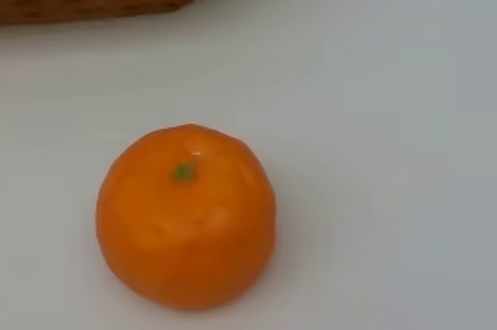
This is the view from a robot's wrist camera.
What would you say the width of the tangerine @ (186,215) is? 0.070 m
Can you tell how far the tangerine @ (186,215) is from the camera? 0.388 m
